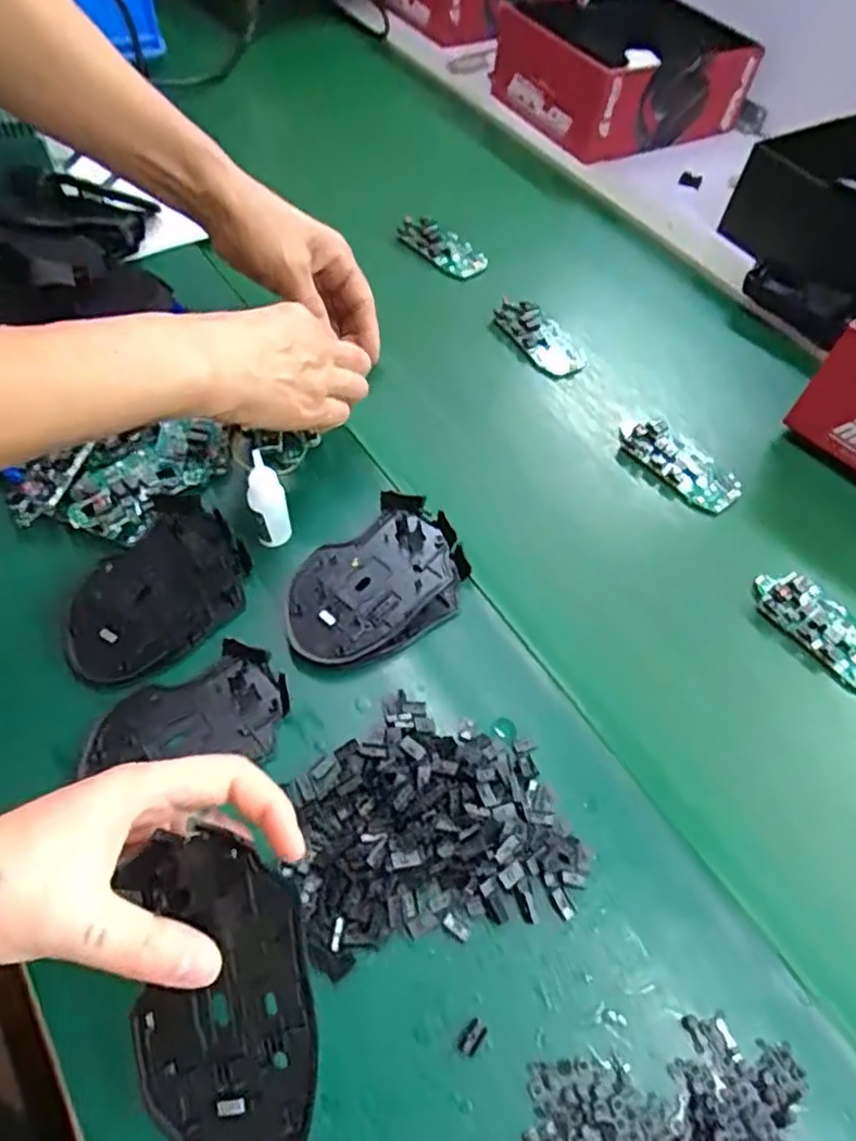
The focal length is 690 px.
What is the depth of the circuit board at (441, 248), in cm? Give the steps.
Opposite edges: (402, 220), (480, 275)
Real size: about 8.9 cm
Size in pixels = sqrt((480 - 402)^2 + (275 - 220)^2) = 95 px
Depth = focal length * real size / size in pixels = 690 * 8.9 / 95 = 64.6 cm
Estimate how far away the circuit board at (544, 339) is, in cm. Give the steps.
Opposite edges: (502, 300), (574, 376)
Real size: about 8.8 cm
Size in pixels = sqrt((574 - 502)^2 + (376 - 300)^2) = 105 px
Depth = focal length * real size / size in pixels = 690 * 8.8 / 105 = 57.8 cm
